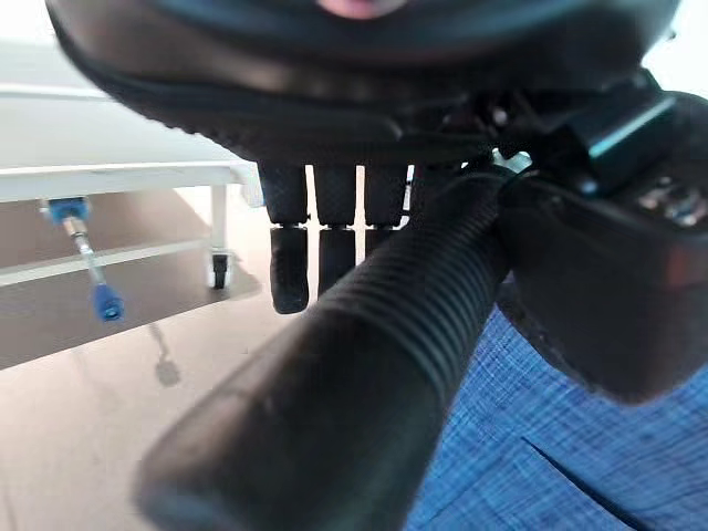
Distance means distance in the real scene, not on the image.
> What's the distance between the spot at pixel (x=615, y=364) and the spot at pixel (x=523, y=188)? A rough figure will do.
0.04 meters
> Determine the distance from the spot at pixel (x=441, y=156) to the spot at pixel (x=418, y=241). A rough figure will do.
0.03 meters
> From this vantage point, how far off is the spot at pixel (x=523, y=188)? A rough figure will do.
0.06 meters
